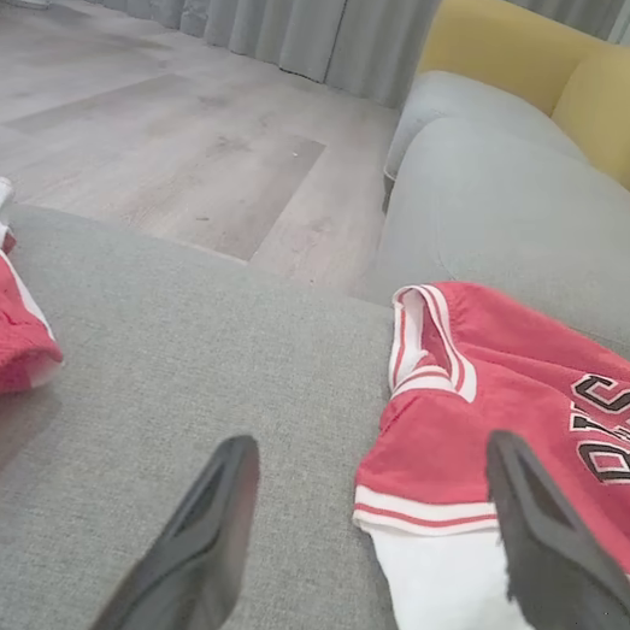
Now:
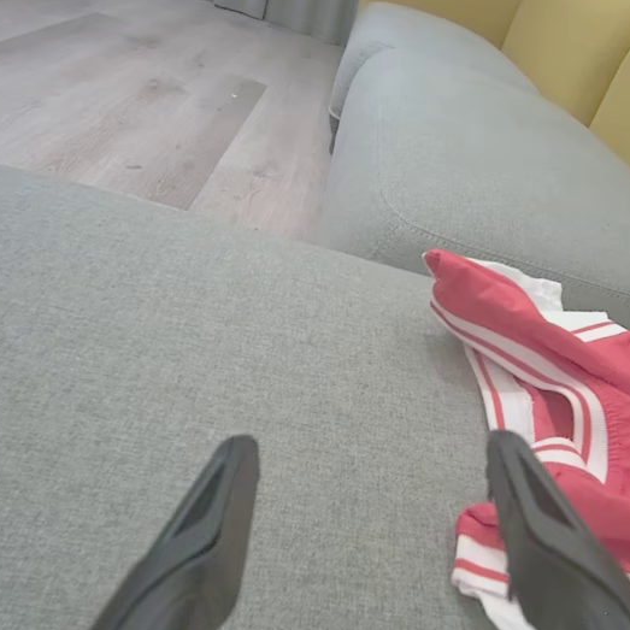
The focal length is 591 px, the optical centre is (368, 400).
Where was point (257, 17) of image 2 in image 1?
[318, 81]
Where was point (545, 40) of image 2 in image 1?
[594, 110]
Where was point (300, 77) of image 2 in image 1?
[357, 138]
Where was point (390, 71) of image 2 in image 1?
[447, 139]
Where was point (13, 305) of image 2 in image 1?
[137, 354]
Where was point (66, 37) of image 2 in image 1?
[144, 96]
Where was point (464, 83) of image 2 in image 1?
[517, 152]
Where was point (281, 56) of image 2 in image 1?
[339, 117]
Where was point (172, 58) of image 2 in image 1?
[239, 118]
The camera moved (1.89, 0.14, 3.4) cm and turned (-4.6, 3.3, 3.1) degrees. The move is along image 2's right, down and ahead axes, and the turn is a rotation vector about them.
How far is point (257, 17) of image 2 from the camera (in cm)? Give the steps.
Same point in image 1: (318, 81)
Lens distortion: too large to triangulate
Depth by eye ≈ 322.2 cm
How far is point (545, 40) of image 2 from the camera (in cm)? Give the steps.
Same point in image 1: (594, 110)
Lens distortion: too large to triangulate
Depth by eye ≈ 194.7 cm
